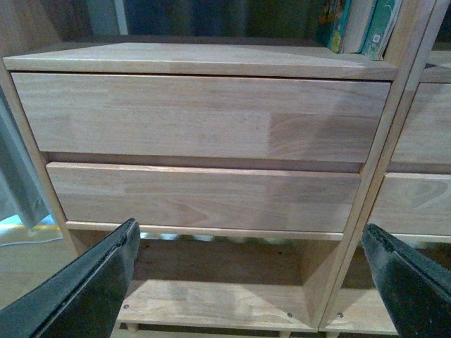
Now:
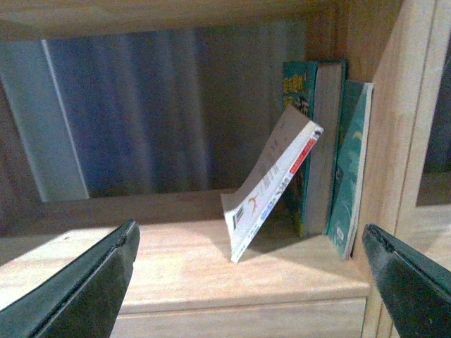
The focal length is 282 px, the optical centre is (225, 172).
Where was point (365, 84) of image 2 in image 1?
out of view
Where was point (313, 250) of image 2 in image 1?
[347, 58]
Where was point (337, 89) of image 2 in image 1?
out of view
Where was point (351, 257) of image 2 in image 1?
[383, 57]
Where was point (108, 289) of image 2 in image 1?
on the gripper
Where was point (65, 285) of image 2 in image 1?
on the gripper
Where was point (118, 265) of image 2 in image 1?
on the gripper
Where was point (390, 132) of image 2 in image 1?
out of view
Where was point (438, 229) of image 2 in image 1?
out of view
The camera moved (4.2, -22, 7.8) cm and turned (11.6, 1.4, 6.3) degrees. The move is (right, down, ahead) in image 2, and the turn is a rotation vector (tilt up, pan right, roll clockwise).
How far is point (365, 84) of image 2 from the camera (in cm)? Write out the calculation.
In image 1: out of view, so can't triangulate
Depth ≈ 29.2 cm
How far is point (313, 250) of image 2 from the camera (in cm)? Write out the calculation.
In image 1: (347, 58)
Lens distortion: small
Without the rotation = (347, 58) rotated by (-11.6, -1.4, -6.3) degrees = (322, 110)
Parallax in y = 110 - 250 = -140 px
Pixels from centre = 110 - 172 = -62 px
Depth = (focal length * move down - pixels from centre * move ahead) / parallax = (282 * (-22) - (-62) * 7.8) / (-140) = (-6204 - (-483.6)) / (-140) = -5720.4 / (-140) = 40.9 cm
